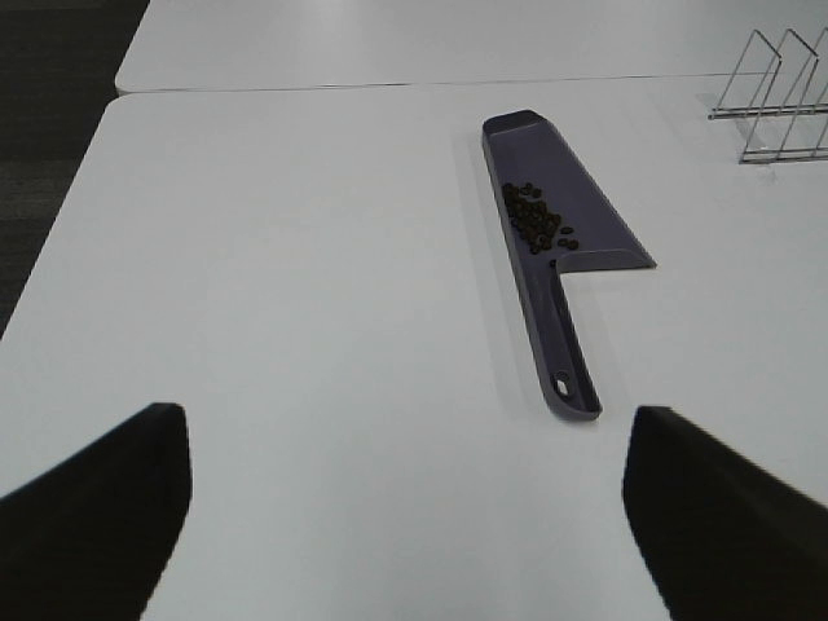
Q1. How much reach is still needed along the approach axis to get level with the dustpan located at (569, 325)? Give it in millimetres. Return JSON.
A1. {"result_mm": 292}

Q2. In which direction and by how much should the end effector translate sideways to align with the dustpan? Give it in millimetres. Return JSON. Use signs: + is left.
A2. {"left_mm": -112}

